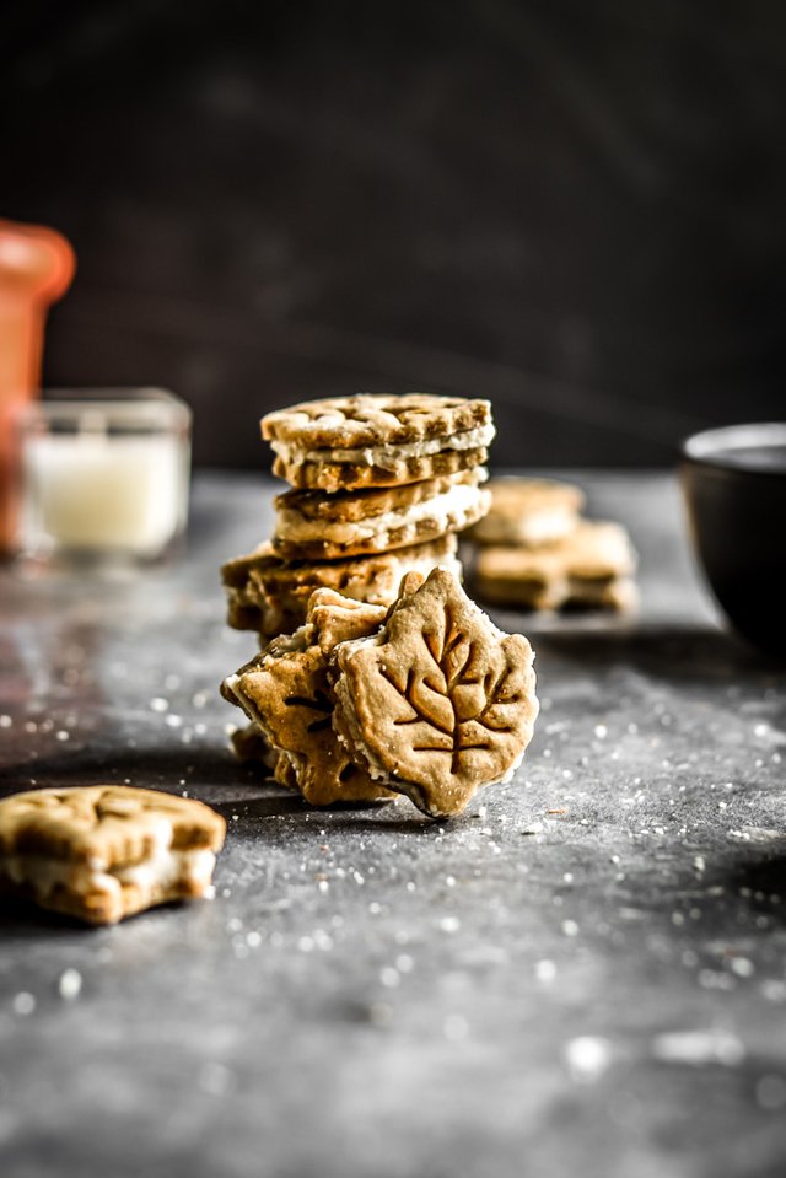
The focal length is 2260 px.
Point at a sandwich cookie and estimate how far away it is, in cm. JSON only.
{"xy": [377, 440], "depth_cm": 58.6}
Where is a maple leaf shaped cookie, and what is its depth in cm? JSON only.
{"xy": [436, 697], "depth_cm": 56.3}
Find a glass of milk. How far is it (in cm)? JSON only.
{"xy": [105, 474], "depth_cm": 87.9}
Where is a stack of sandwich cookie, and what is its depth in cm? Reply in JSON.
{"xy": [359, 511], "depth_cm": 59.1}
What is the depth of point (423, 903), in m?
0.524
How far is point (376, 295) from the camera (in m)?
1.087
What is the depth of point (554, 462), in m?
1.118
